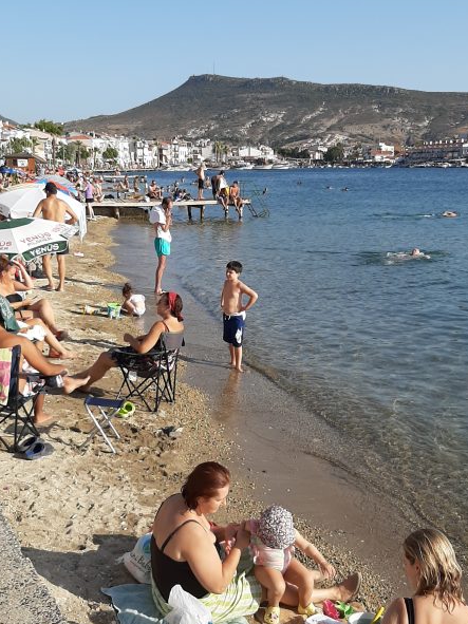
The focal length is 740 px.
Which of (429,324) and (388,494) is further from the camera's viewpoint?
(429,324)

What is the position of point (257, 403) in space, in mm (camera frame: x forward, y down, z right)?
(9644, 1212, 308)

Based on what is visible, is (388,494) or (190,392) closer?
(388,494)

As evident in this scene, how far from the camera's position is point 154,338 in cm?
808

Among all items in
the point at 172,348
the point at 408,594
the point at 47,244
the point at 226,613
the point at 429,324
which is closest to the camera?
the point at 226,613

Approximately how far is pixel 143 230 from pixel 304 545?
105 ft

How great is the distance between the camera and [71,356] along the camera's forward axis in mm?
10660

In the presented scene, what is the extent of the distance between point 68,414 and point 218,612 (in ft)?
14.1

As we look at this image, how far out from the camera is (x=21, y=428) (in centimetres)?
708

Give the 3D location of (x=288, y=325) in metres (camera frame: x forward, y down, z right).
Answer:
(14.68, 0.28, 1.10)

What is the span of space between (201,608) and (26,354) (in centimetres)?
366

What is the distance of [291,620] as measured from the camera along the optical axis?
15.3 feet

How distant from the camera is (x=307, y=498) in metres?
6.86

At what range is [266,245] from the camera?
30.9m

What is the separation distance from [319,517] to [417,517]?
91 cm

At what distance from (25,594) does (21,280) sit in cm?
959

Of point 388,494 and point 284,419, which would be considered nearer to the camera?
point 388,494

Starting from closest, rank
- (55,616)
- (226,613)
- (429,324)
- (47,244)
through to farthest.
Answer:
(55,616)
(226,613)
(47,244)
(429,324)

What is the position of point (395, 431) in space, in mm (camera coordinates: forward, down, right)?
(8652, 1423, 1925)

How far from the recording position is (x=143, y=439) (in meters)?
7.74

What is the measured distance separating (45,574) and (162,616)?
3.21 ft

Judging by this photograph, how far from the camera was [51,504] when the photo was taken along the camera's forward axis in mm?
5918

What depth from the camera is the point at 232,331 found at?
424 inches
